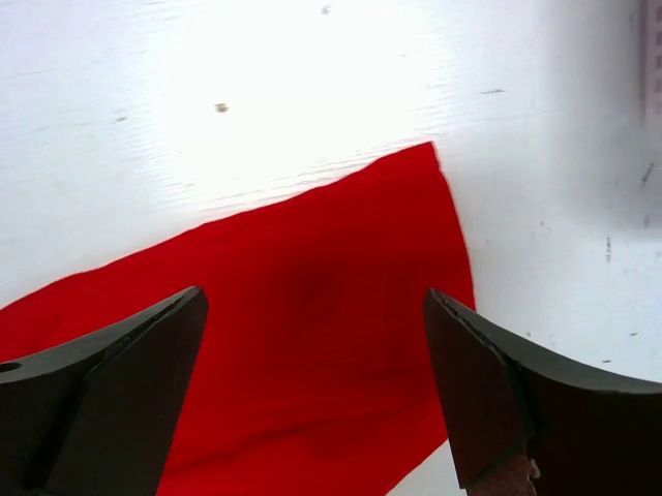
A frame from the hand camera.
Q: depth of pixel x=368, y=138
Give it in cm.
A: 21.8 cm, roughly.
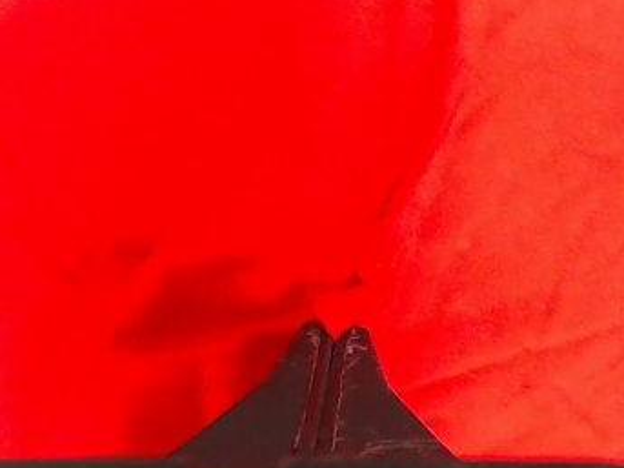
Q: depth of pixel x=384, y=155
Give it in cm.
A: 17.4 cm, roughly.
